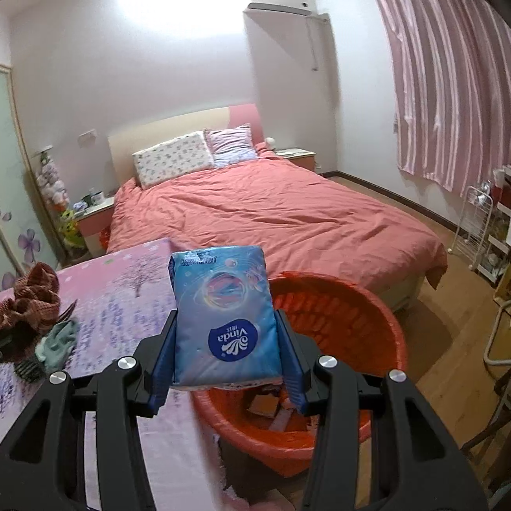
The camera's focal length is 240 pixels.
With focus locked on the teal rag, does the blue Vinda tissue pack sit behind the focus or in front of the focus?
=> in front of the focus
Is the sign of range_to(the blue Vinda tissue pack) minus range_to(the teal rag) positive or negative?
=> negative
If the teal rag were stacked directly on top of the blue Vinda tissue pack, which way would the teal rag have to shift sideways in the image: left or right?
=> right
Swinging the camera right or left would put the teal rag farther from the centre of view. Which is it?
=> right
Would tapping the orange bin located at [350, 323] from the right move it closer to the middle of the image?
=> yes
